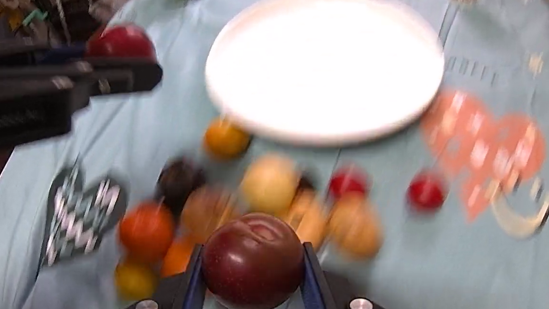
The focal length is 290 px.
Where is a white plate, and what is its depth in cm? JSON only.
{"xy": [307, 68], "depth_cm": 30.2}
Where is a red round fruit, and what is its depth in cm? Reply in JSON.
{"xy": [252, 260], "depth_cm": 9.8}
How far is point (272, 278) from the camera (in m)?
0.098
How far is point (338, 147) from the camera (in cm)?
24.9
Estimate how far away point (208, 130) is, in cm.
25.9
